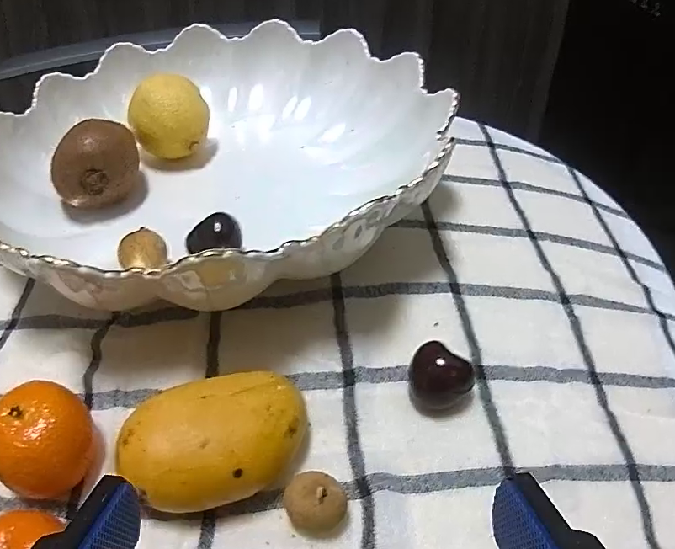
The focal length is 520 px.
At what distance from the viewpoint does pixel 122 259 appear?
245mm

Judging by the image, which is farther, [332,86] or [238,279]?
[332,86]

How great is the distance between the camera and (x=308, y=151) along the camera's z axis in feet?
1.140

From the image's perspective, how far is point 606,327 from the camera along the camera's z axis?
10.00 inches

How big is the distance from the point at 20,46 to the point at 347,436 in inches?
34.97

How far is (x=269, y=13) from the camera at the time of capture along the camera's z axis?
0.756 metres

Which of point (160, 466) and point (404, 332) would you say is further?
point (404, 332)

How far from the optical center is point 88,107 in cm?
34.0

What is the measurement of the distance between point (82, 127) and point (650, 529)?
1.190 feet

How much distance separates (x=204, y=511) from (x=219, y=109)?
297 mm

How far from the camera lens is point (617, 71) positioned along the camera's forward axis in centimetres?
62.7

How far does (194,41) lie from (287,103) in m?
0.094

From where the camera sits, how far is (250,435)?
0.562ft

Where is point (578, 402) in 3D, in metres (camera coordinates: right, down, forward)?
(0.113, 0.057, 0.219)

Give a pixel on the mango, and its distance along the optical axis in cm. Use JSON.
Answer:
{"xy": [214, 440], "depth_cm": 16.6}

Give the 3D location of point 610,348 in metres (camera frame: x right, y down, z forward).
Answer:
(0.143, 0.035, 0.243)

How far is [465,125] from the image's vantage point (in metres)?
0.406

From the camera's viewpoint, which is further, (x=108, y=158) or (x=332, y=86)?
(x=332, y=86)
